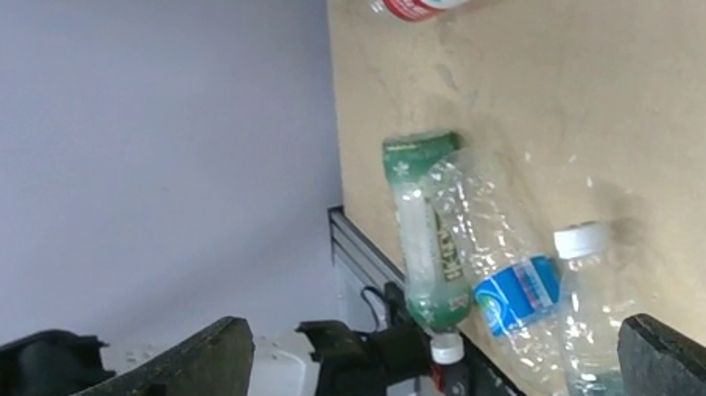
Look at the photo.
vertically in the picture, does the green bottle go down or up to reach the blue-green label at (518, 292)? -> down
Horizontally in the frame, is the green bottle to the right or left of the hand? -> left
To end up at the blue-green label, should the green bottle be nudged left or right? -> right
